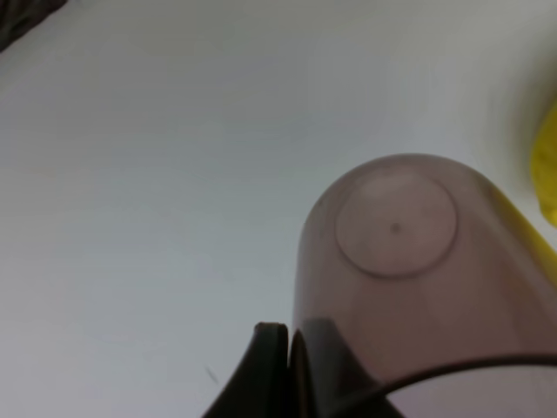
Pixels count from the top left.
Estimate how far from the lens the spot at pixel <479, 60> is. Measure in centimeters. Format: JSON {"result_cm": 22.4}
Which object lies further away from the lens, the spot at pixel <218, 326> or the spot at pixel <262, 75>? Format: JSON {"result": "spot at pixel <218, 326>"}
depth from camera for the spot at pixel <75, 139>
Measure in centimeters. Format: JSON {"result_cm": 25.0}
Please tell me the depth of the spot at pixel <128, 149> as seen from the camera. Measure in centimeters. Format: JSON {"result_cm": 25.0}
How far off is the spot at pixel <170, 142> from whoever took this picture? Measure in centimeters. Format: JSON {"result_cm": 24.7}
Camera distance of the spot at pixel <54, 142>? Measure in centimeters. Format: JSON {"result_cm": 25.1}
